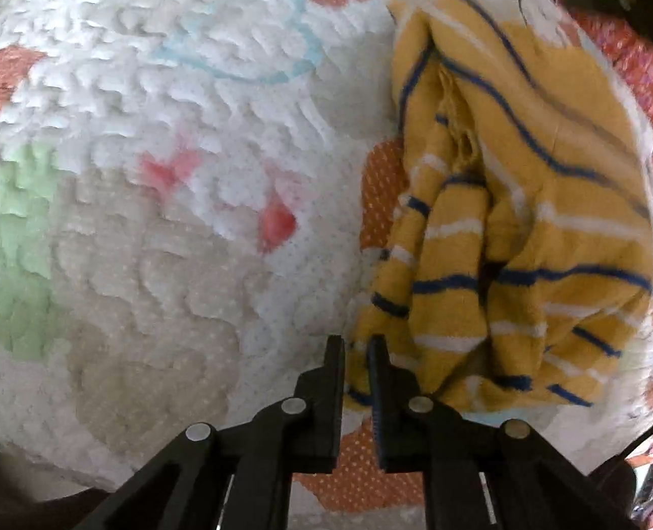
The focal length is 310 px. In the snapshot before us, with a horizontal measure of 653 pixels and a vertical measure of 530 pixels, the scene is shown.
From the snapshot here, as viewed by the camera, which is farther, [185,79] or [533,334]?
[185,79]

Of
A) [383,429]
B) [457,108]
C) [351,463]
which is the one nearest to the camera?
[383,429]

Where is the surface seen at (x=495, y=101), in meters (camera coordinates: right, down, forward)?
(0.064, -0.064, 0.095)

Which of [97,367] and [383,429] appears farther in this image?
[97,367]

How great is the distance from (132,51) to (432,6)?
167 millimetres

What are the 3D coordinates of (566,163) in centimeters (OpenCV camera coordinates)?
(9.1, -4.0, 8.8)

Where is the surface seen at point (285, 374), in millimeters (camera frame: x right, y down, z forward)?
(-18, 46, 125)

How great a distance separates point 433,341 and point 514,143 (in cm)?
8.1

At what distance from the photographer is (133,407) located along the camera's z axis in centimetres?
10.5

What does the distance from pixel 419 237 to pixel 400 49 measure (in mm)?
108

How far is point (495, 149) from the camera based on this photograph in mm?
96

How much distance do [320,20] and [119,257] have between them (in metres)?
0.17

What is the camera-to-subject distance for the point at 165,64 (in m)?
0.12

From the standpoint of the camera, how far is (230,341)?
0.12 metres

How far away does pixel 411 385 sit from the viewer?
87 mm

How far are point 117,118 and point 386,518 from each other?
264mm

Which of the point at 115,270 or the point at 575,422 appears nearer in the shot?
the point at 115,270

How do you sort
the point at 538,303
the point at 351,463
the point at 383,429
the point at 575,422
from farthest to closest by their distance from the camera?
the point at 575,422
the point at 351,463
the point at 538,303
the point at 383,429

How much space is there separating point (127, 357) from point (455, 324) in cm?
13.2

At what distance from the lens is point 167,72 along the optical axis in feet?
0.39

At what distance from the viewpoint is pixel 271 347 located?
124 millimetres

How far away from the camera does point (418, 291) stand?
0.12m

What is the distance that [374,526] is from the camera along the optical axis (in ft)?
0.46
